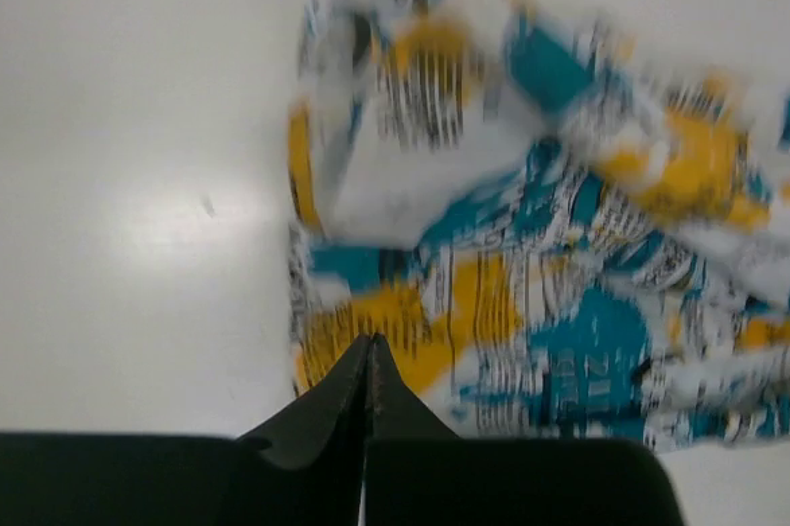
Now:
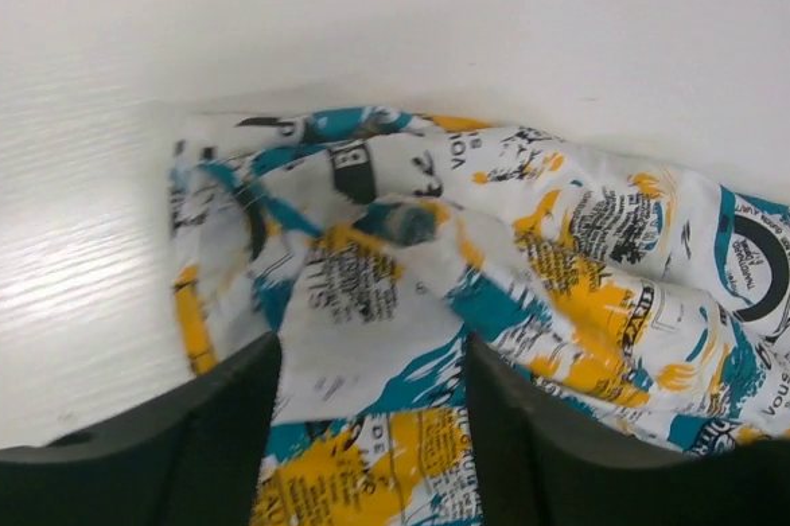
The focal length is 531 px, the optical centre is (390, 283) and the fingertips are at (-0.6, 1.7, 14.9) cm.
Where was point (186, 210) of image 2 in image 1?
[311, 59]
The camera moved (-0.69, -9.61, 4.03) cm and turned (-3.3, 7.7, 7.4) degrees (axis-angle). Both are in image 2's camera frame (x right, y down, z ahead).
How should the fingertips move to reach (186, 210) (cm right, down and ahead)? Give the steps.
Match in image 1: (311, 59)
Lens distortion: small
Without the rotation = (311, 59) rotated by (3.3, -7.7, -7.4) degrees = (201, 31)
Parallax in y = 31 − 210 = -179 px
Pixels from centre = 31 − 283 = -252 px
Depth = (focal length × move down − pixels from centre × move ahead) / parallax = (531 × (-9.61) − (-252) × 4.03) / (-179) = (-5102.91 − (-1015.56)) / (-179) = -4087.35 / (-179) = 22.8 cm
Right of the camera = (x − centre x) × depth / focal length = (186 − 390) × 22.8 / 531 = -8.8 cm
Down from the camera = (y − centre y) × depth / focal length = (210 − 283) × 22.8 / 531 = -3.1 cm
From the fingertips = (right, down, depth) − fingertips = (-8.8, -3.1, 22.8) − (-0.6, 1.7, 14.9) = (-8.2, -4.8, 7.9) cm
Would closing now pinch that exact spot? no
